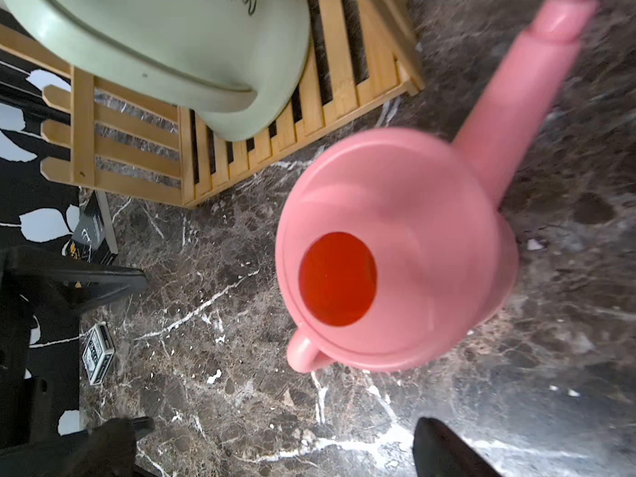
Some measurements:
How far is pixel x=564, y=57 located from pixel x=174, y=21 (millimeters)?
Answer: roughly 205 millimeters
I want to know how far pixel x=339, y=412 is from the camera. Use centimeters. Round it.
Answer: Pixel x=339, y=412 sits about 26 centimeters away.
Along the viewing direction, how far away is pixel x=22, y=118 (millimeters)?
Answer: Looks like 613 millimeters.
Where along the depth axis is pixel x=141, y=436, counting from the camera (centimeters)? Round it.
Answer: Close to 18 centimeters.
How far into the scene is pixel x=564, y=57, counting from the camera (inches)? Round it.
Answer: The depth is 5 inches.
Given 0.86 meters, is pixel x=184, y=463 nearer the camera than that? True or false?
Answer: true
